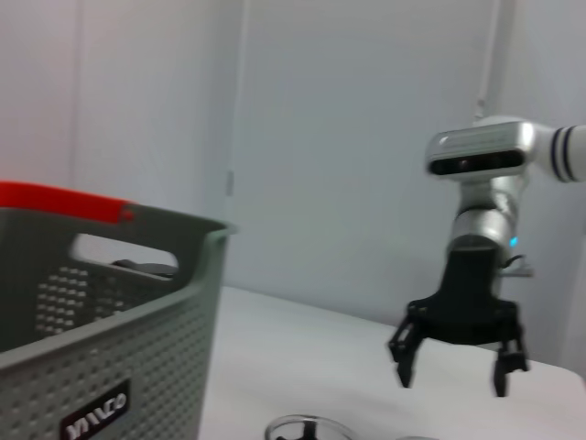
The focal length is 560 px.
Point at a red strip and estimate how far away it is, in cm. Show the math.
Position in the image: (59, 196)
Edge pixels: (63, 214), (67, 189)
Apparent span = sqrt((67 - 63)^2 + (214 - 189)^2) = 25 px
Actual span: about 2.4 cm
Depth = focal length * actual span / apparent span = 560 * 2.4 / 25 = 53.8 cm
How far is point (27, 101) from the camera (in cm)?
55.1
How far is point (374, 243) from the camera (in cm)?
92.9
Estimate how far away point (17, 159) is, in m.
0.551
